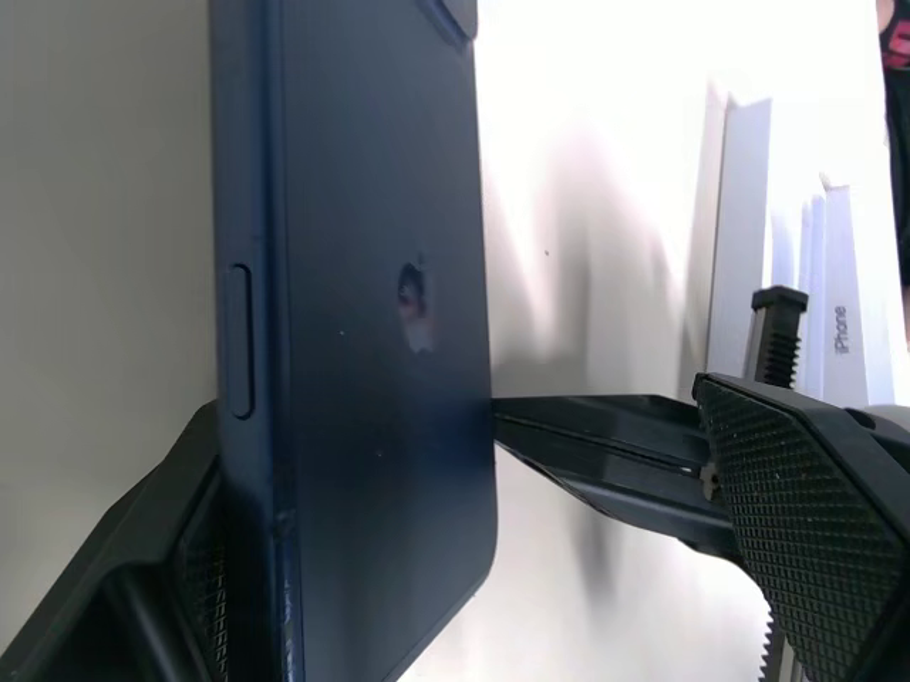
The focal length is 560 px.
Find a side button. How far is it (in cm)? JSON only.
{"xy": [238, 301], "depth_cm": 6.3}
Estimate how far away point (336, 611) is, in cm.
7.3
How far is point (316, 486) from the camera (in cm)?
7.0
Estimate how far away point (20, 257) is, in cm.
7.8
